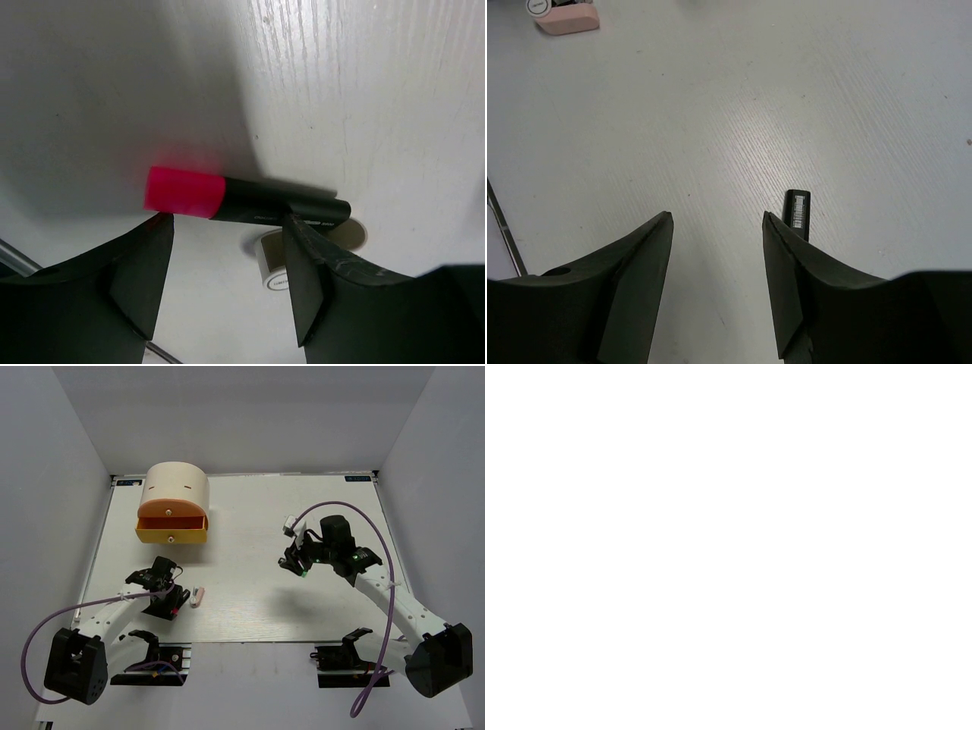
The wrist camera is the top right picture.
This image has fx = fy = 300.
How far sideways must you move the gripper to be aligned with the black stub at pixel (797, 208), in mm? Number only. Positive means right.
+74
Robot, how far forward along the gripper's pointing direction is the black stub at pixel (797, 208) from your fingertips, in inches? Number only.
3.5
